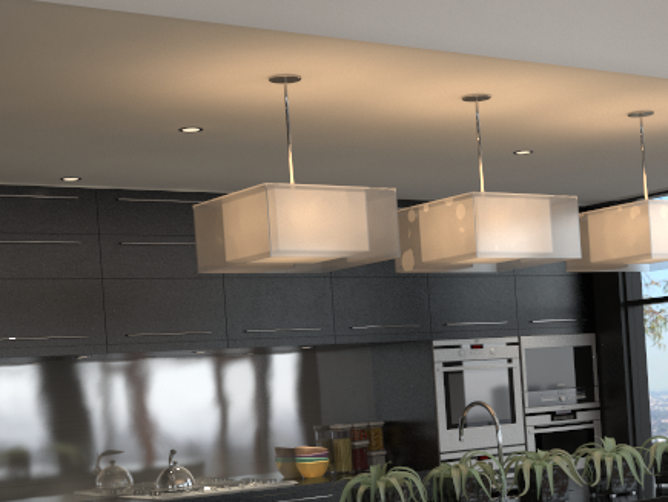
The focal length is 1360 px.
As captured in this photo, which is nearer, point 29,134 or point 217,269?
point 217,269

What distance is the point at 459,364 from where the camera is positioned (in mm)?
8605

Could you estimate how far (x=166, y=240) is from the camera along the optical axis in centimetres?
762

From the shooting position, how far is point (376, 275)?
27.4 feet

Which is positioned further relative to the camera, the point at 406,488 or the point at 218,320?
the point at 218,320

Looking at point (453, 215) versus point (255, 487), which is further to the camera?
point (255, 487)

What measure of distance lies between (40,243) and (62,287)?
0.25 metres

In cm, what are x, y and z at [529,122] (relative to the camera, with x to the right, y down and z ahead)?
(89, -59, 623)

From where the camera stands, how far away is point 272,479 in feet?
26.3

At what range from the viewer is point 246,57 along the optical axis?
4.82 meters

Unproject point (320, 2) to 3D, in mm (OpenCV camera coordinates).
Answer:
(-38, -808, 4589)

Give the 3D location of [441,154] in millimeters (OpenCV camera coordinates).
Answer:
(550, -489, 6977)

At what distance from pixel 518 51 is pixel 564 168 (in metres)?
2.69

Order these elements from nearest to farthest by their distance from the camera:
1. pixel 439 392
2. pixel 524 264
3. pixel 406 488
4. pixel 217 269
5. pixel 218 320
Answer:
pixel 406 488 → pixel 217 269 → pixel 524 264 → pixel 218 320 → pixel 439 392

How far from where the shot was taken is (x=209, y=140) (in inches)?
248

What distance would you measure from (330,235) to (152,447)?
3695 mm

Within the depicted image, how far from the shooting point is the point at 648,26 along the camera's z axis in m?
5.43

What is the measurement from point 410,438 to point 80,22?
4.94 m

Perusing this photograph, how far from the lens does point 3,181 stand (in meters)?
7.14

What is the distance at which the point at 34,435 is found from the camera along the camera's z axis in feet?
25.6

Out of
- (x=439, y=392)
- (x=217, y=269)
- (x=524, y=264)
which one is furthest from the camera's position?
(x=439, y=392)

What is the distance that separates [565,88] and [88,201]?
293 centimetres

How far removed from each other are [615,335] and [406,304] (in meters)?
1.64
